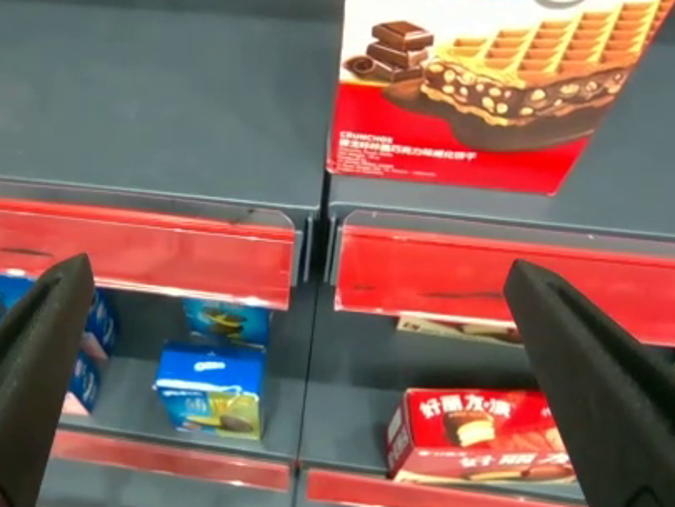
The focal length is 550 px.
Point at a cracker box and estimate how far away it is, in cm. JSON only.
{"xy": [487, 72], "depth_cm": 17.7}
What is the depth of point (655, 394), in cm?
8.6
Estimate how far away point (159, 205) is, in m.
0.234
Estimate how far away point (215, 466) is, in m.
0.537
